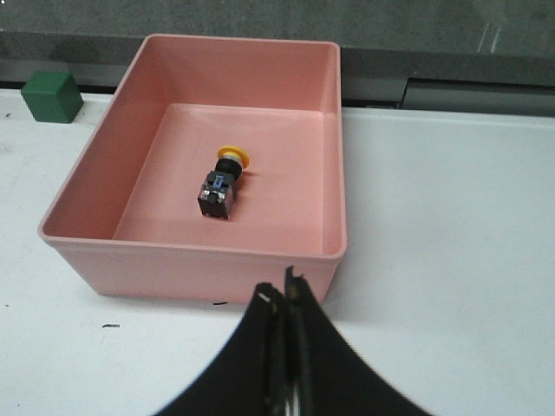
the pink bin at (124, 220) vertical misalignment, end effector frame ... 113 mm down
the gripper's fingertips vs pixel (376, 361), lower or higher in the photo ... higher
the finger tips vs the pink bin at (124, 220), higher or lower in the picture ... lower
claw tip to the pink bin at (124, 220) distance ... 379 mm
